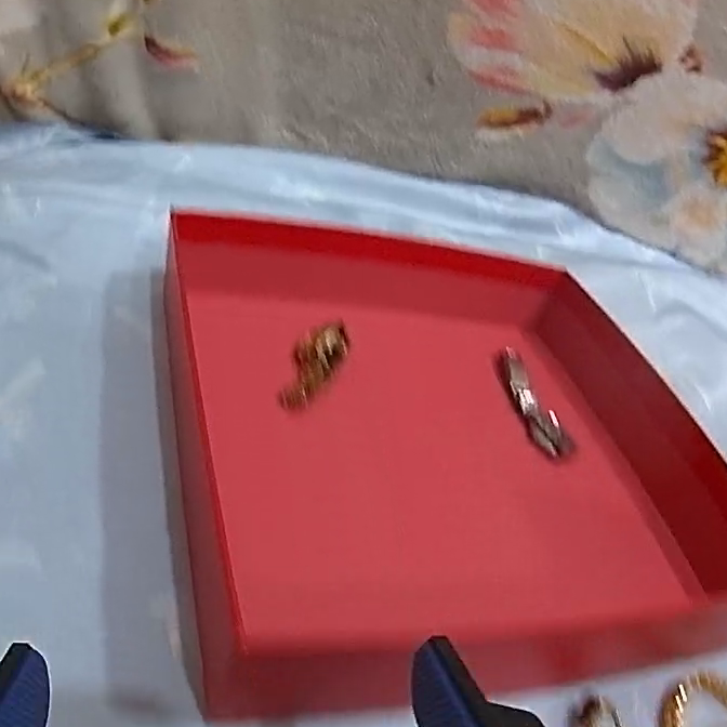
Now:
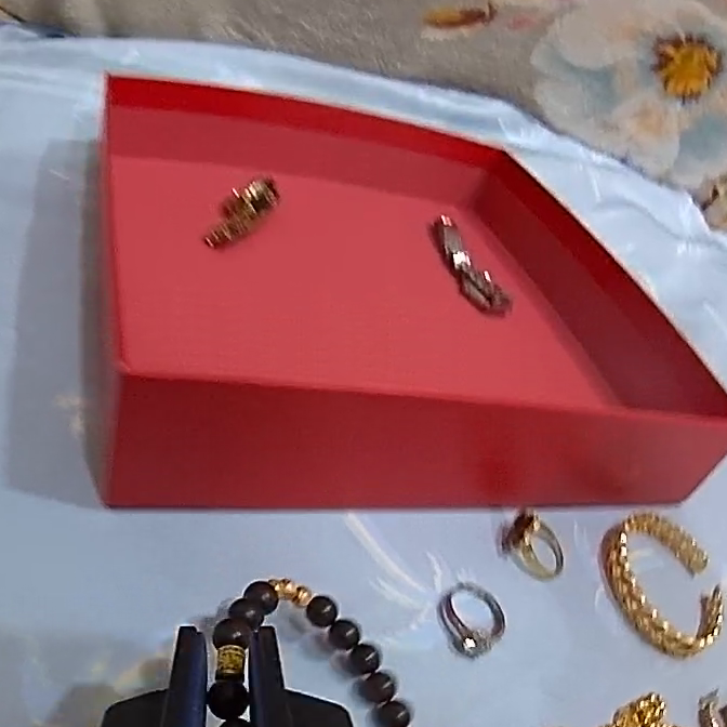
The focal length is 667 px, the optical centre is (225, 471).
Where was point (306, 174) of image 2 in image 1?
[372, 307]
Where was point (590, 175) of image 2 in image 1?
[644, 281]
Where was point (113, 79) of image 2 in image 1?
[178, 213]
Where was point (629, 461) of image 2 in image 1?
[688, 633]
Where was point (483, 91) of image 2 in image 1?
[537, 191]
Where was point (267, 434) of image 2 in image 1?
[369, 674]
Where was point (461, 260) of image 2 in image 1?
[528, 401]
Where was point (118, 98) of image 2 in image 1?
[184, 235]
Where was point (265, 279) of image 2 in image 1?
[343, 447]
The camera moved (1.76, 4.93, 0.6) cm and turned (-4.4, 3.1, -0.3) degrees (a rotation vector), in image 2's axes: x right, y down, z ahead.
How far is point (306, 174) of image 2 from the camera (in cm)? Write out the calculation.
Match in image 1: (372, 307)
Lens distortion: too large to triangulate
Depth by eye: about 35.0 cm
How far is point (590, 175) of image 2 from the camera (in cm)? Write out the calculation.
Match in image 1: (644, 281)
Lens distortion: too large to triangulate
Depth by eye: about 40.6 cm
